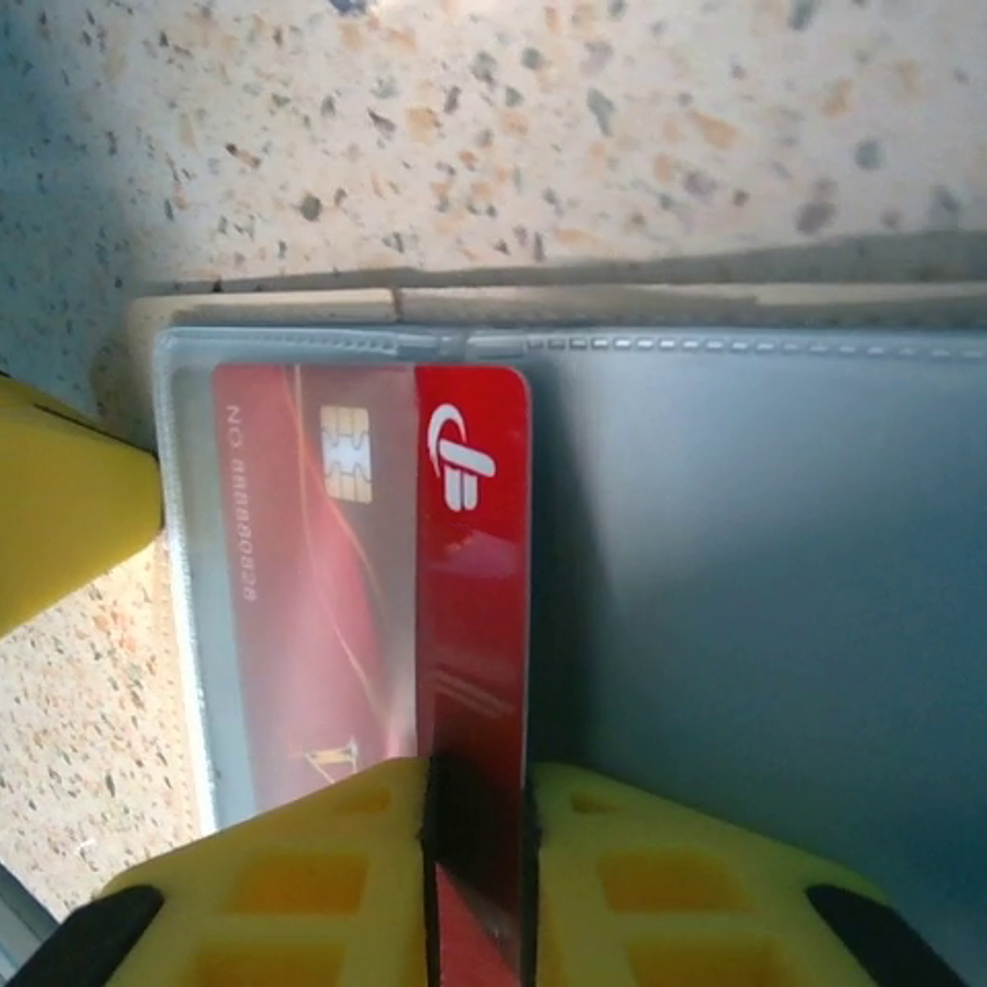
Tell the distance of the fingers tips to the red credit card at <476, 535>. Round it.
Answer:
About 3 centimeters straight-line.
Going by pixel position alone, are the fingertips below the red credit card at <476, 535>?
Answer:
Yes.
